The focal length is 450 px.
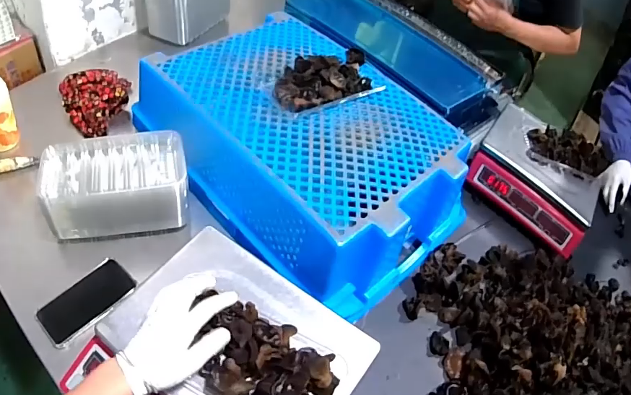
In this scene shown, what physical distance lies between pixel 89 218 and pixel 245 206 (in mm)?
247

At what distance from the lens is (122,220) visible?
2.115 ft

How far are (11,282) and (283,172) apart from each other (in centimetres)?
46.5

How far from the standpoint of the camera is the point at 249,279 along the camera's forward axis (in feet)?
1.88

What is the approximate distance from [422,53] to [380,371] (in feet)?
2.13

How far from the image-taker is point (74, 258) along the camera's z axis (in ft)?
2.10

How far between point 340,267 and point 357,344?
0.367 ft

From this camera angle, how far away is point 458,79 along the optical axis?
2.889ft

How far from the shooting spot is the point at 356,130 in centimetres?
70.5

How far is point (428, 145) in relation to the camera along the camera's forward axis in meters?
0.72

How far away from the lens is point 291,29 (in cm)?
88.0

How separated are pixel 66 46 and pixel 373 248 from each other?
2.945 ft

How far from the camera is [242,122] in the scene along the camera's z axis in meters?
0.68

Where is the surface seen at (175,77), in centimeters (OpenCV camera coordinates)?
(-23.7, -21.1, 72.5)

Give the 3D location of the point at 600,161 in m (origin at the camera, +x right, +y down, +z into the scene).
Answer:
(0.658, -0.077, 0.852)

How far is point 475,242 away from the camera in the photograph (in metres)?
0.83

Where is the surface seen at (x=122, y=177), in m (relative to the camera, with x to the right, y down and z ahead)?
(-0.298, -0.031, 0.642)
